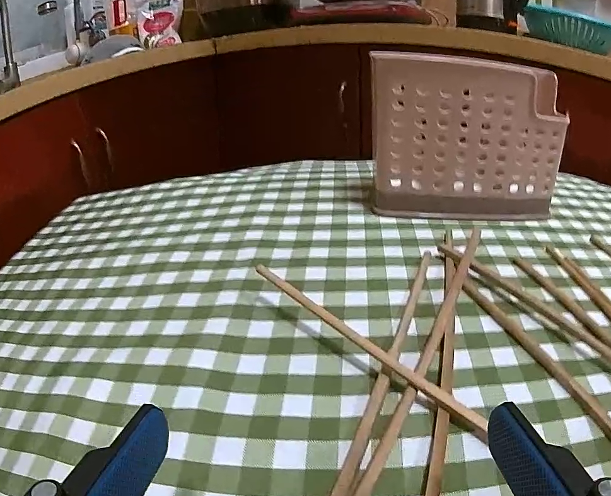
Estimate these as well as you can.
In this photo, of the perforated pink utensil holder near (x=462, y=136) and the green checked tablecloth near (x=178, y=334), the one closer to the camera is the green checked tablecloth.
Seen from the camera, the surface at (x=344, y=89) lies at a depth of 29.5 in.
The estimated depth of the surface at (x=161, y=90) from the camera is 28.7 in.
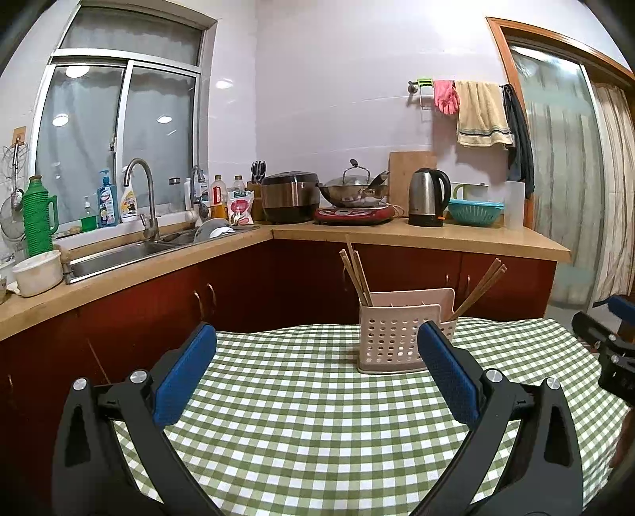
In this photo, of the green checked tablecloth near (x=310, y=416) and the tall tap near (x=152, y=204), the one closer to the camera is the green checked tablecloth.
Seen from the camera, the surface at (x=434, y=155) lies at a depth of 43.2 in.
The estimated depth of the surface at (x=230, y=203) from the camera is 46.9 in.
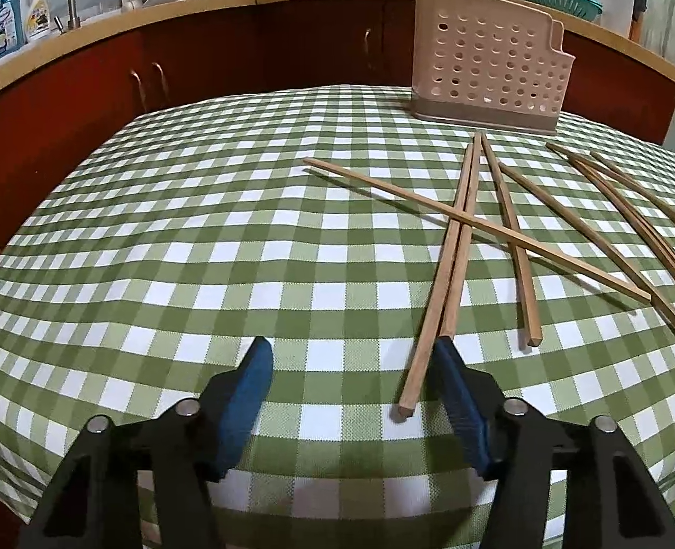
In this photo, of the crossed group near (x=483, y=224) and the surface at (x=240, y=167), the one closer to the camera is the crossed group near (x=483, y=224).
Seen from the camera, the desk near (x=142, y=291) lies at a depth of 5.9 in.
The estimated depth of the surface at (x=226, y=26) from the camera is 23.3 in.
